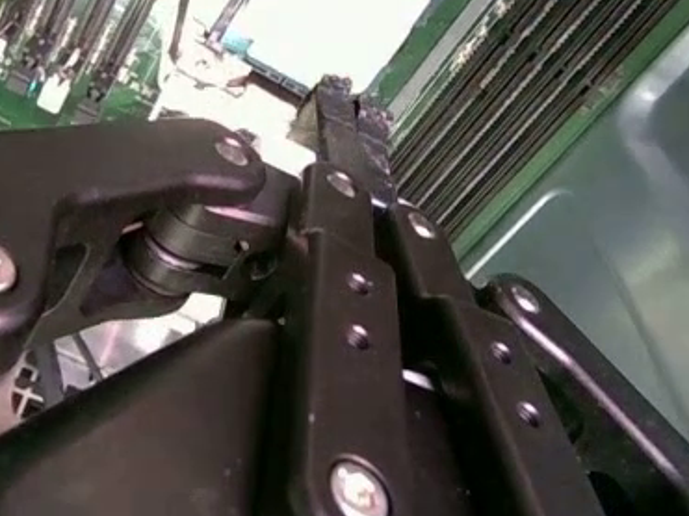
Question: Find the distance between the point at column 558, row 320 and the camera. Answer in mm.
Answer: Its depth is about 122 millimetres.

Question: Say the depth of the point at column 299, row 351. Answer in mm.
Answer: 78 millimetres.

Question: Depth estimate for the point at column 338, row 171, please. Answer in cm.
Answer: 12.4 centimetres or so.

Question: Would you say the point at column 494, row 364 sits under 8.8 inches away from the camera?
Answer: Yes

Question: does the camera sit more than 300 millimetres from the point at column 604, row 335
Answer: No

